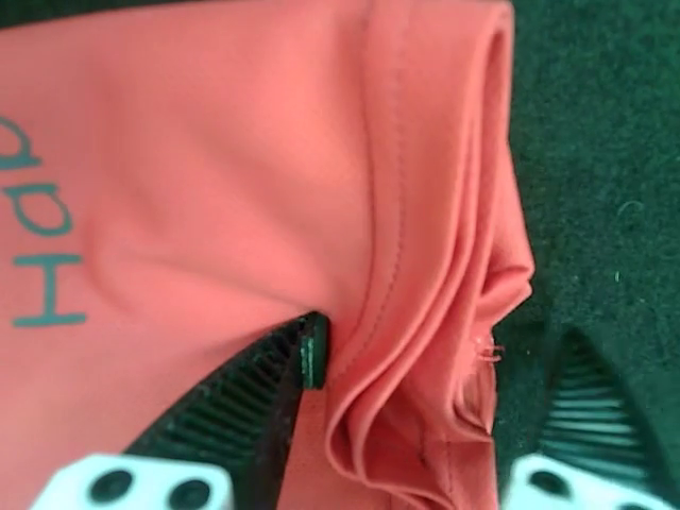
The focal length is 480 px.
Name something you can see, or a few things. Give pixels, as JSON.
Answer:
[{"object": "red shirt", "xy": [214, 181]}]

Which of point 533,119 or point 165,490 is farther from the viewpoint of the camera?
point 533,119

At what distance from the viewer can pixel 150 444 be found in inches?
3.35

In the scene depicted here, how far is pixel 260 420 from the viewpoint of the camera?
0.309 feet

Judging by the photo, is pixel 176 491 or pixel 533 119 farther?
pixel 533 119

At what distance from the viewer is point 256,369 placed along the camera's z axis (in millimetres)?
105

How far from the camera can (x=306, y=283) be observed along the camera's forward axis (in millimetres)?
121

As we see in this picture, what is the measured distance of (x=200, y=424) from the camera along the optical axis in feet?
0.30

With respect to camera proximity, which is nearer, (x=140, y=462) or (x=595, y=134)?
(x=140, y=462)

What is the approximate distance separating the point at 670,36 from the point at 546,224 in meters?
0.05

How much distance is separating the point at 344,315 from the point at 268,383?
0.03 meters

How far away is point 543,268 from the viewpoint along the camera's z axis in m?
0.12

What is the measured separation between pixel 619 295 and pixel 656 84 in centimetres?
5.1

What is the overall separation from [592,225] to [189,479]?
4.08 inches

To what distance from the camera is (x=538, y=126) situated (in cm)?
11.2

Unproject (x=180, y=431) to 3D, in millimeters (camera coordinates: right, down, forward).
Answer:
(-28, 33, 88)

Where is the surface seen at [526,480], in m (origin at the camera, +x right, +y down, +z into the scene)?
(0.030, 0.036, 0.076)

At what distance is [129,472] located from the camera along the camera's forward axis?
77 mm
